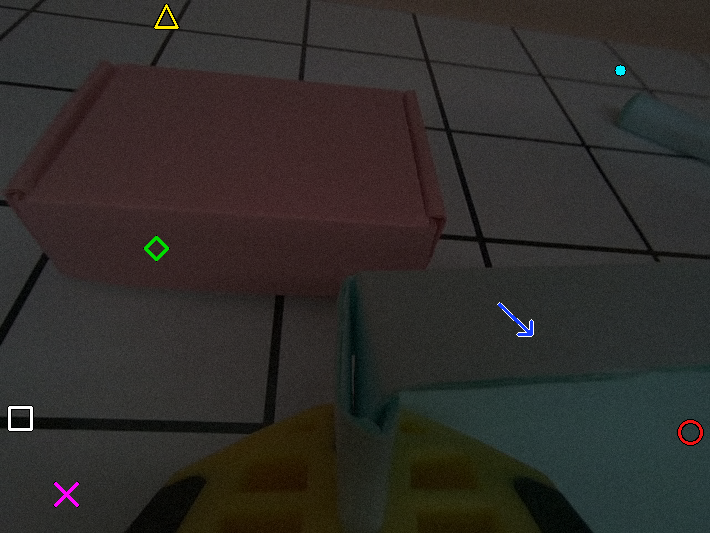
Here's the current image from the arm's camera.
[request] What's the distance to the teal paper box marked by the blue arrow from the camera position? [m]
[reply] about 0.065 m
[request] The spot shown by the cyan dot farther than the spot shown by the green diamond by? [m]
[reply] about 0.234 m
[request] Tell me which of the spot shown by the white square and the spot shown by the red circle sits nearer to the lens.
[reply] the spot shown by the red circle
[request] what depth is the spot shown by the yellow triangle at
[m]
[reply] about 0.344 m
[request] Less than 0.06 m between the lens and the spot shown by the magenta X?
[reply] nope
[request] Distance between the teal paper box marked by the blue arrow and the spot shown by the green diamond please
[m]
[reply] about 0.142 m
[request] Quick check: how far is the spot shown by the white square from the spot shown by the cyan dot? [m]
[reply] about 0.495 m
